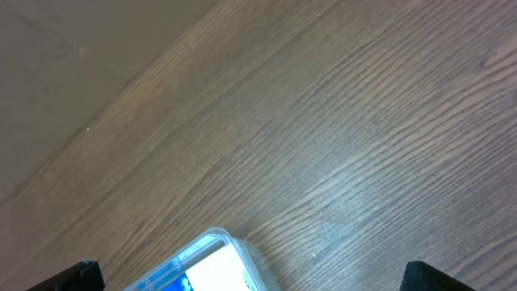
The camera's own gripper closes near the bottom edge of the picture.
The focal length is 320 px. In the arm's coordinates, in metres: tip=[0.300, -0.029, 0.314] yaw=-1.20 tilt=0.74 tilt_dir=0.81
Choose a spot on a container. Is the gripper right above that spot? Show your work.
Container: pixel (216, 274)
Spot straight below the gripper: (344, 247)
Offset right in the image ≈ -0.154 m
Offset up in the image ≈ -0.035 m
Image right, in the arm's axes = (cos(yaw), sin(yaw)) = (cos(-1.20), sin(-1.20)) = (0.362, -0.932)
Image up, in the arm's axes = (-sin(yaw), cos(yaw)) = (0.932, 0.362)
Move = offset right × image right + offset up × image up = -0.154 × (0.362, -0.932) + (-0.035) × (0.932, 0.362) = (-0.088, 0.131) m
New position = tip + move = (0.300, -0.029) + (-0.088, 0.131) = (0.212, 0.102) m
Length of the move = √((-0.088)² + 0.131²) = 0.158 m
Lined up (within 0.02 m)? 0.158 ≥ 0.02, so no
